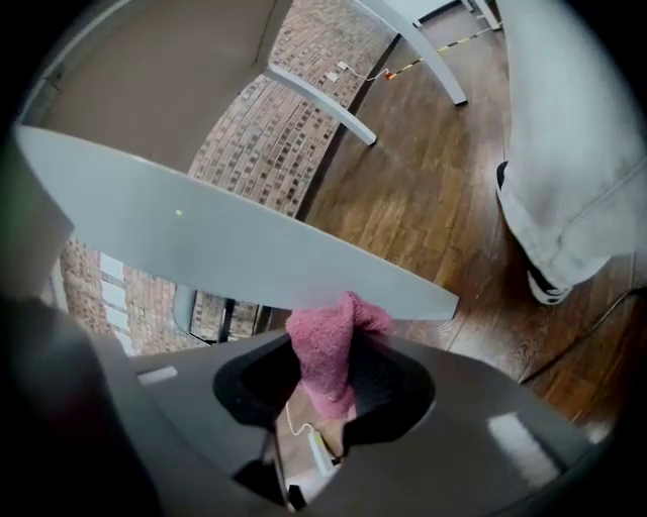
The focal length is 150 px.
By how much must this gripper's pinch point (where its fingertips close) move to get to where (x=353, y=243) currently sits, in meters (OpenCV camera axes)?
(0.112, -0.099, 0.541)

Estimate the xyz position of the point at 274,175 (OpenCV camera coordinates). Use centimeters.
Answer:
(-41.6, -61.0, 105.7)

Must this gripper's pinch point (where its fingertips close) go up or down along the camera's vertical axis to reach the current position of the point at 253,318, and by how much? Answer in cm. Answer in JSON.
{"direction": "down", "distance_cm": 53.9}

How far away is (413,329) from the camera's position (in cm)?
33.5

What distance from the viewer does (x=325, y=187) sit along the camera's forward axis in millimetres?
1144

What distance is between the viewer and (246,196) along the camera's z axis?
101.1 cm

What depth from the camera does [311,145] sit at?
3.635ft

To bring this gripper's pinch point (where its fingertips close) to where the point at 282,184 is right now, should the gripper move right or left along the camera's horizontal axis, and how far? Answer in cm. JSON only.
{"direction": "left", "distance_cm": 35.4}

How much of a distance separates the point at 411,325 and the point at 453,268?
0.580 feet

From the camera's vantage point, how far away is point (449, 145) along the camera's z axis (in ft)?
1.200

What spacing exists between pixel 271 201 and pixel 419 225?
1.042 metres

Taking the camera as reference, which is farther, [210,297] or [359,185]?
[210,297]

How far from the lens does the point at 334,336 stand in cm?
8.2

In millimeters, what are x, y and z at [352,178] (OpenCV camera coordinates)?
(137, -447, 833)

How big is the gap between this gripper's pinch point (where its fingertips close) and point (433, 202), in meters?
0.475

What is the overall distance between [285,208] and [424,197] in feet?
3.286

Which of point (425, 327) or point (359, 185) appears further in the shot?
point (359, 185)

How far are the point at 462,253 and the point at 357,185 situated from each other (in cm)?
62.0

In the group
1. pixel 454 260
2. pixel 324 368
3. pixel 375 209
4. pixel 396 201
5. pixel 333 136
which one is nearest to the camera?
pixel 324 368

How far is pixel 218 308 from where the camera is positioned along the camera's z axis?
1.108m

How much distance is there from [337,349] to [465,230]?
409mm

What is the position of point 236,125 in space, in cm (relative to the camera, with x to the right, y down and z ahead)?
(-68.2, -95.0, 81.9)

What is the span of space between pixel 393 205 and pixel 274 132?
3.591 feet

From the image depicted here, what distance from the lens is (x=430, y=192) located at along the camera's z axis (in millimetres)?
406

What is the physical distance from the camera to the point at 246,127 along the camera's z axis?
0.855 metres

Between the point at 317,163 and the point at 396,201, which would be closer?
the point at 396,201

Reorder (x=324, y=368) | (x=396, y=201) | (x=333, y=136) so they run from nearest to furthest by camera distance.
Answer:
(x=324, y=368), (x=396, y=201), (x=333, y=136)
